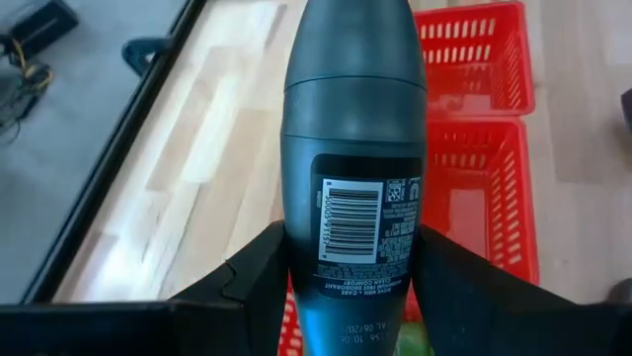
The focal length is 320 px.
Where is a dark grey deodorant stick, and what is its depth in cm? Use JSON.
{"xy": [353, 148], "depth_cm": 8.1}
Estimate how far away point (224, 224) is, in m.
0.309
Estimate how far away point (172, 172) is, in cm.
36.0
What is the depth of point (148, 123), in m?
0.412
